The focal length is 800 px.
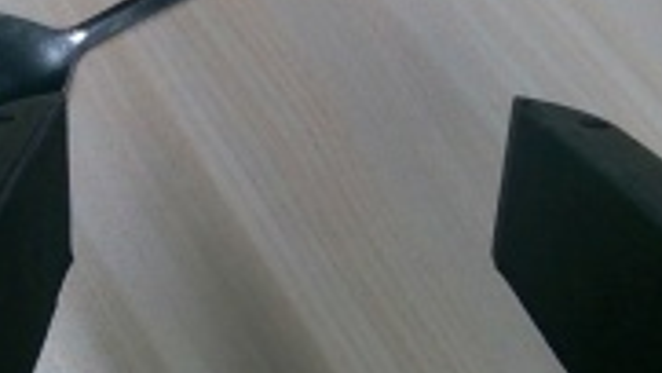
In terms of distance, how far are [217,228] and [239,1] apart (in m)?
0.05

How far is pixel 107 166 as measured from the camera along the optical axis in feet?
0.52

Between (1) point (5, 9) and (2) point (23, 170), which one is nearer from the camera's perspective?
(2) point (23, 170)

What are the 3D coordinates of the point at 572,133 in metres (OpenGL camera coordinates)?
(0.027, 0.006, -0.094)

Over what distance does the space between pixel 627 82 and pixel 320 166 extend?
7.0cm

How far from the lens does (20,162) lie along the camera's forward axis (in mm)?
80

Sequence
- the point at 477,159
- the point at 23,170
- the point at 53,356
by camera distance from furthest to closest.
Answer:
1. the point at 477,159
2. the point at 53,356
3. the point at 23,170

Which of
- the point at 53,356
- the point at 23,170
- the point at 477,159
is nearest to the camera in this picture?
the point at 23,170

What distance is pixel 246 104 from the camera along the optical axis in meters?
0.17

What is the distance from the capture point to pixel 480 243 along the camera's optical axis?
172 millimetres

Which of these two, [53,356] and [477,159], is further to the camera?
[477,159]

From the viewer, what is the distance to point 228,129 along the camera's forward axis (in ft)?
0.54

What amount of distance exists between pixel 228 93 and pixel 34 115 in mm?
77

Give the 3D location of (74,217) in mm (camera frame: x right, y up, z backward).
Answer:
(-52, -7, -157)

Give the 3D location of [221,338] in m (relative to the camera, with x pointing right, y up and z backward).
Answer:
(-0.022, -0.030, -0.160)

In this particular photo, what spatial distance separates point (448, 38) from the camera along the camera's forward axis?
176mm

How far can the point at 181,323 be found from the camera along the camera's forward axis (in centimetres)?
15.9

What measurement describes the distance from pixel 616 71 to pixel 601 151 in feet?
0.33

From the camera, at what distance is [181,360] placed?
15.8 cm

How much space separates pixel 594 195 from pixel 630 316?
0.040 ft

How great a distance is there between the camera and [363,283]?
0.17 m

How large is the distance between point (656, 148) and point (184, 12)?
0.10 meters
